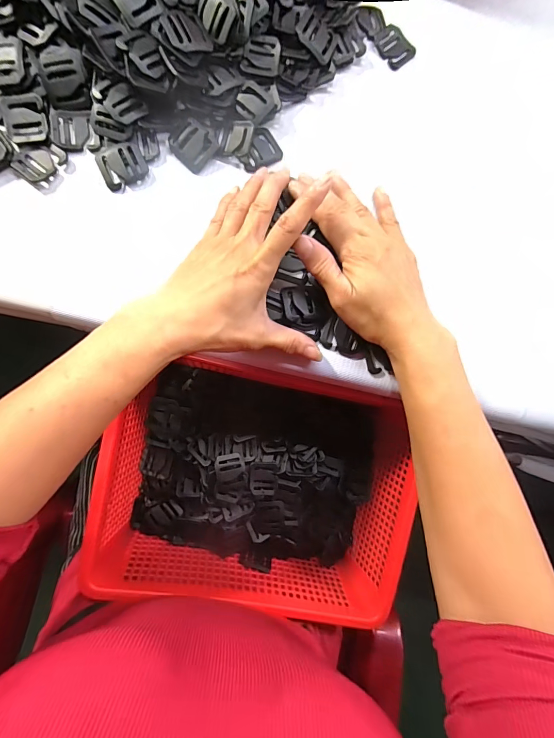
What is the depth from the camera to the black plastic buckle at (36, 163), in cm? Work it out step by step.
Edge pixels: (10, 166), (56, 166)
Real span across the view ≈ 3.5 cm
Span in pixels = 56 - 10 = 46 px
Focal length ≈ 370 px
Distance from the camera = focal length * real span / span in pixels = 370 * 3.5 / 46 = 28.2 cm
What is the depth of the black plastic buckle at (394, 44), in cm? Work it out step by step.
Edge pixels: (380, 30), (407, 62)
Real span across the view ≈ 3.8 cm
Span in pixels = sqrt((407 - 380)^2 + (62 - 30)^2) = 42 px
Distance from the camera = focal length * real span / span in pixels = 370 * 3.8 / 42 = 33.5 cm
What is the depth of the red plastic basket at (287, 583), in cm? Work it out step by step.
Edge pixels: (91, 492), (416, 492)
Real span across the view ≈ 33.7 cm
Span in pixels = 416 - 91 = 325 px
Distance from the camera = focal length * real span / span in pixels = 370 * 33.7 / 325 = 38.4 cm
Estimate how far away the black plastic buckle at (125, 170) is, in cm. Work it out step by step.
Edge pixels: (112, 144), (131, 185)
Real span across the view ≈ 3.6 cm
Span in pixels = sqrt((131 - 112)^2 + (185 - 144)^2) = 45 px
Distance from the camera = focal length * real span / span in pixels = 370 * 3.6 / 45 = 29.6 cm
